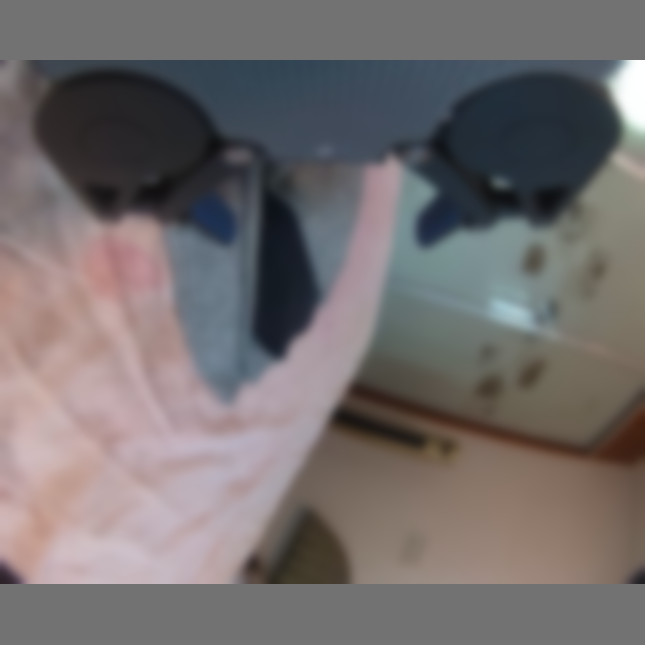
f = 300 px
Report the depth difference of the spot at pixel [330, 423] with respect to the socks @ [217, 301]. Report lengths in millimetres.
Approximately 1130 mm.
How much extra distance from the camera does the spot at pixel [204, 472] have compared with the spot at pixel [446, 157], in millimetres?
Approximately 166 mm.
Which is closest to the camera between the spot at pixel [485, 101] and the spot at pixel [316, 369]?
The spot at pixel [485, 101].
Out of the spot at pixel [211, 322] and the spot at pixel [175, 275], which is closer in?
The spot at pixel [175, 275].
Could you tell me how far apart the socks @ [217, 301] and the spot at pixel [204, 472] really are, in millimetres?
Approximately 165 mm.
